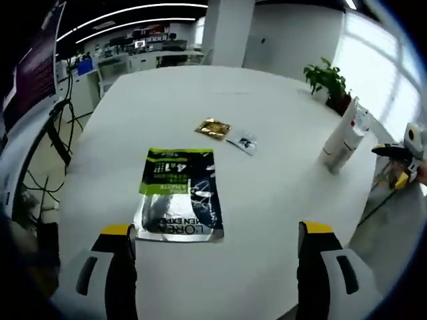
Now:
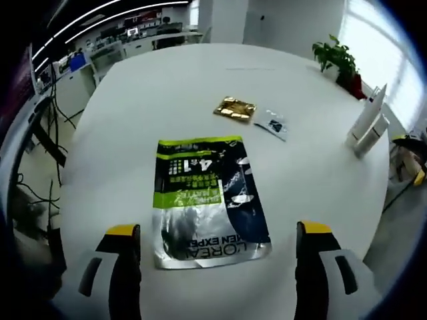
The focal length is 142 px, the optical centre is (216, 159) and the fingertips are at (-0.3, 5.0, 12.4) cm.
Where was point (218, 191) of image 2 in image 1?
[187, 187]
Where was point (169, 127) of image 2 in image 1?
[157, 138]
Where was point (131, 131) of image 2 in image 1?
[130, 139]
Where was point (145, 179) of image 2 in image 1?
[134, 174]
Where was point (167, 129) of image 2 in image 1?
[157, 140]
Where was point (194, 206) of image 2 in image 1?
[168, 195]
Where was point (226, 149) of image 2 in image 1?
[199, 158]
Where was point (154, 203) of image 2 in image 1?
[139, 191]
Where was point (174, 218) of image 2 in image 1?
[152, 202]
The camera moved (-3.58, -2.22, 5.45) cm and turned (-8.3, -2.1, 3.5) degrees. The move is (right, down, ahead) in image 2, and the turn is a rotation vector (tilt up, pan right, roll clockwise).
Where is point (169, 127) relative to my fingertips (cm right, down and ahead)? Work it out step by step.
In image 1: (157, 138)
Lens distortion: small
Without the rotation = (157, 138) rotated by (8.3, 2.1, -3.5) degrees = (160, 120)
Parallax in x = 160 - 169 = -9 px, too small to triangulate
Estimated depth ≈ 20.7 cm
Right of the camera ≈ -7.4 cm
Down from the camera ≈ -5.0 cm
Offset = (right, down, depth) - fingertips = (-7.4, -5.0, 20.7) - (-0.3, 5.0, 12.4) = (-7.1, -10.0, 8.3) cm
Between the fingers? no
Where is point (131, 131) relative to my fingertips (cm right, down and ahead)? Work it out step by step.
In image 1: (130, 139)
Lens distortion: too large to triangulate
Estimated depth ≈ 20.0 cm
Right of the camera ≈ -14.0 cm
Down from the camera ≈ -4.6 cm
Offset = (right, down, depth) - fingertips = (-14.0, -4.6, 20.0) - (-0.3, 5.0, 12.4) = (-13.7, -9.6, 7.6) cm
Between the fingers? no
